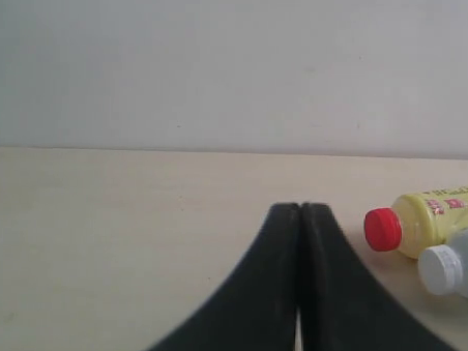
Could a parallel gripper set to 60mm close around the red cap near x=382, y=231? yes
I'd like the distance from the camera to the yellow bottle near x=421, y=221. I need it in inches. The yellow bottle near x=421, y=221 sits about 19.2in away.
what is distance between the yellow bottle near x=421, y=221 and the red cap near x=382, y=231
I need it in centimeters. I'd say 3.9cm.
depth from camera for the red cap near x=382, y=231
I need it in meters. About 0.491m from the camera.
